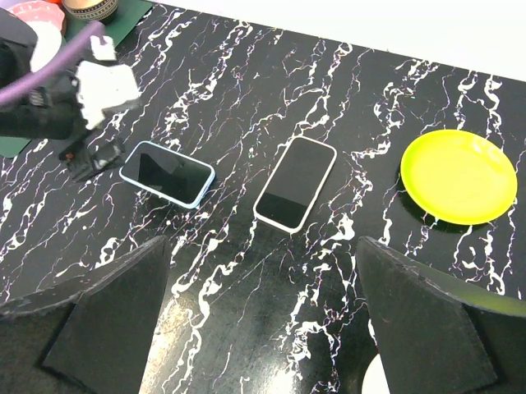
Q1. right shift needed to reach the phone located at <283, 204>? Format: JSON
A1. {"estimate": true}

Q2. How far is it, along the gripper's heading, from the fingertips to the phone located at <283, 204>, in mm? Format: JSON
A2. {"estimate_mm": 214}

